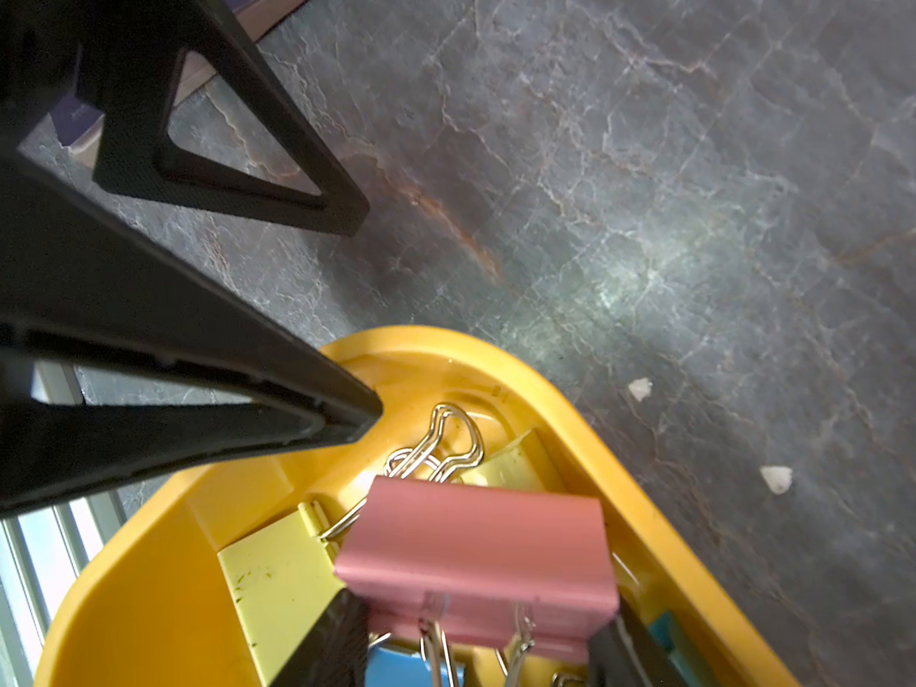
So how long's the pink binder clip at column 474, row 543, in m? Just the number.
0.052
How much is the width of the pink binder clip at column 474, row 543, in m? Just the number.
0.032
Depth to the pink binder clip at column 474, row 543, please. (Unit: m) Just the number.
0.082
